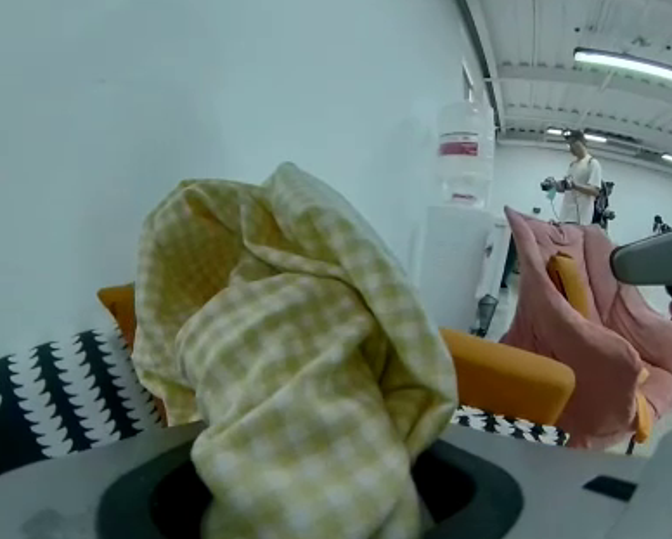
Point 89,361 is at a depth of 0.247 m.
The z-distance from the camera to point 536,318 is 0.714 m.
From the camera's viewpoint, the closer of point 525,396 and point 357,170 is point 525,396.
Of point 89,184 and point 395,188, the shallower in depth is point 89,184.
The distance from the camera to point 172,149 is 0.347 m.
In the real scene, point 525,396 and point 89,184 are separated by 0.866 m, point to point.
